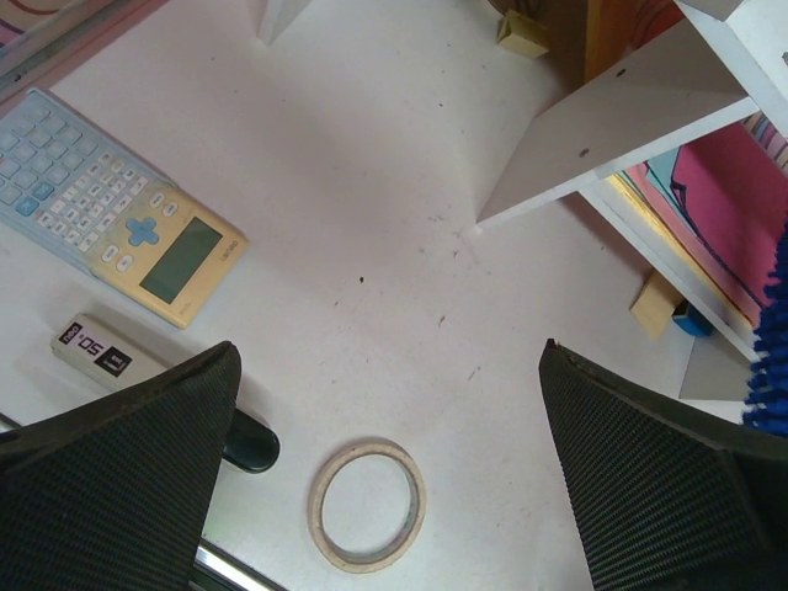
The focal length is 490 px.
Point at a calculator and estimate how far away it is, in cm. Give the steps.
Position in the image: (78, 193)
Edge pixels: (68, 261), (140, 159)
Size in pixels = sqrt((140 - 68)^2 + (261 - 159)^2) = 125 px
Physical size ≈ 8.1 cm
Distance from the camera = focal length * physical size / size in pixels = 490 * 8.1 / 125 = 31.8 cm
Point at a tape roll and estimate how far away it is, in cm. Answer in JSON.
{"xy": [357, 563], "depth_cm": 35.2}
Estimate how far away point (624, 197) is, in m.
0.36
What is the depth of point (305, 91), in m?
0.40
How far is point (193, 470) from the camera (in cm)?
11.5
